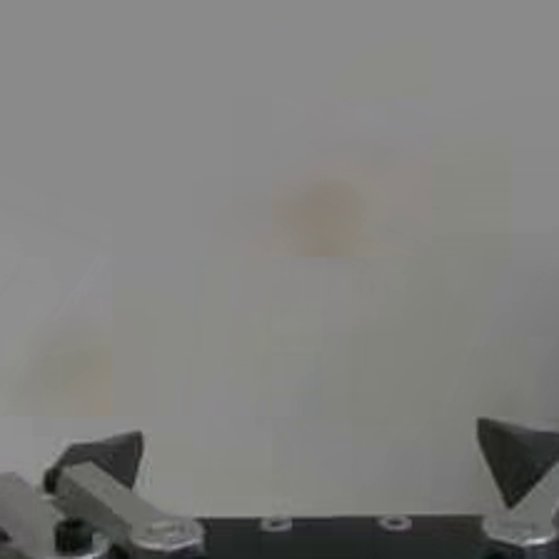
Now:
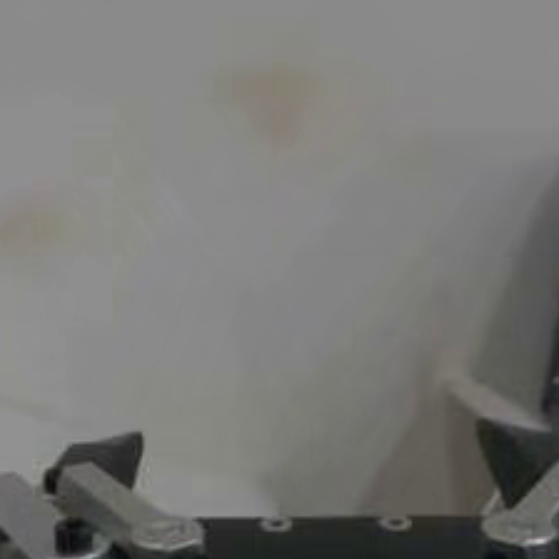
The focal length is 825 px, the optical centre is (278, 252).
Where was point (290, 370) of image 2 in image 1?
[353, 501]
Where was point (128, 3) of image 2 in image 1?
[169, 131]
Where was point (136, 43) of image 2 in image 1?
[178, 171]
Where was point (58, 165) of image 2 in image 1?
[103, 299]
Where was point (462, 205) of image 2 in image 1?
[525, 316]
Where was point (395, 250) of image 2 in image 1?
[456, 368]
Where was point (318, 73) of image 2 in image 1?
[365, 189]
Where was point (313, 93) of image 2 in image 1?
[361, 210]
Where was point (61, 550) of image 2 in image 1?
on the gripper
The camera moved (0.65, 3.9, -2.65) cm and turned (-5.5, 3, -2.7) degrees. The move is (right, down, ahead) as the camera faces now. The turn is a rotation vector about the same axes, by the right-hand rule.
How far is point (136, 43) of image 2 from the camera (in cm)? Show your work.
Match in image 1: (178, 171)
Lens distortion: small
Without the rotation = (178, 171) rotated by (5.5, -3, 2.7) degrees = (138, 83)
Disparity in y = 83 - 43 = 40 px
Pixels from centre = 83 - 252 = -169 px
Depth = (focal length * move down - pixels from centre * move ahead) / disparity = (825 * 3.9 - (-169) * (-2.65)) / 40 = (3217.5 - 447.85) / 40 = 2769.65 / 40 = 69.2 cm
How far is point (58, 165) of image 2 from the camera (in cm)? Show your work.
Match in image 1: (103, 299)
Lens distortion: small
Without the rotation = (103, 299) rotated by (5.5, -3, 2.7) degrees = (57, 210)
Disparity in y = 210 - 165 = 45 px
Pixels from centre = 210 - 252 = -42 px
Depth = (focal length * move down - pixels from centre * move ahead) / disparity = (825 * 3.9 - (-42) * (-2.65)) / 45 = (3217.5 - 111.3) / 45 = 3106.2 / 45 = 69.0 cm
